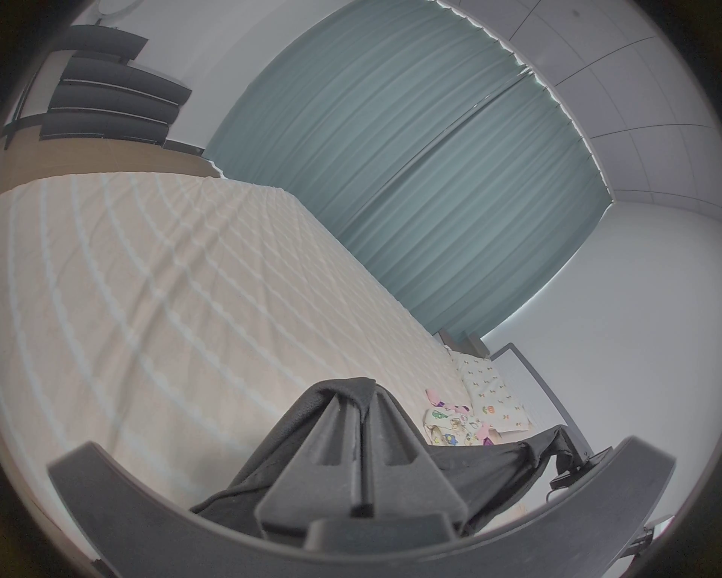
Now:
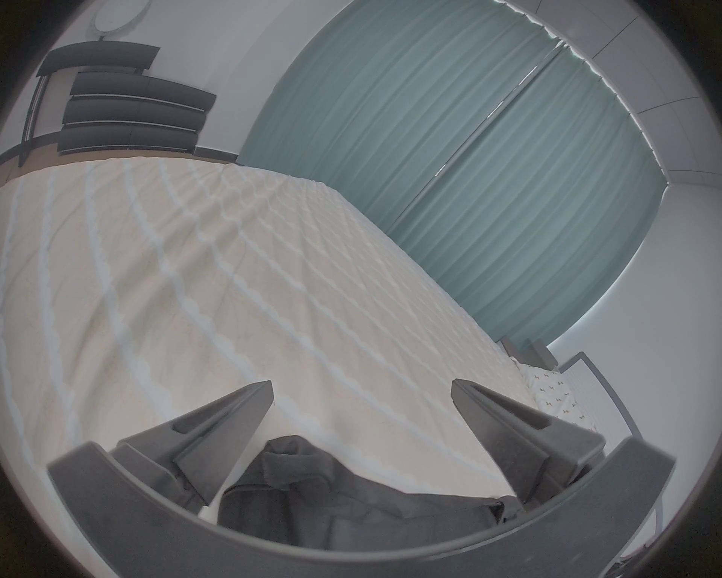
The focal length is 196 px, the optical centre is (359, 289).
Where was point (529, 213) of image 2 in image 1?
[465, 222]
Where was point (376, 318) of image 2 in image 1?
[312, 301]
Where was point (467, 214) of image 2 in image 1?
[410, 221]
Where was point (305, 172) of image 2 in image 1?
[268, 173]
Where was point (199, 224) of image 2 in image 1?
[193, 233]
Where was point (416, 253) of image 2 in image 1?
[364, 253]
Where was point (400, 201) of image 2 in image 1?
[352, 206]
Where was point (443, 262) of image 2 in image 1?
[387, 262]
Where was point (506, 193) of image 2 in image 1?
[446, 204]
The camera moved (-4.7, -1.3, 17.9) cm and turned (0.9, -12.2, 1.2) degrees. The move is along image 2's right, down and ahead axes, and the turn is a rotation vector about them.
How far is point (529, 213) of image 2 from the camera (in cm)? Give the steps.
Match in image 1: (465, 222)
Lens distortion: too large to triangulate
Estimated depth ≈ 102.5 cm
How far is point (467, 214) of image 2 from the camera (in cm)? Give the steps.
Match in image 1: (410, 221)
Lens distortion: too large to triangulate
Estimated depth ≈ 117.7 cm
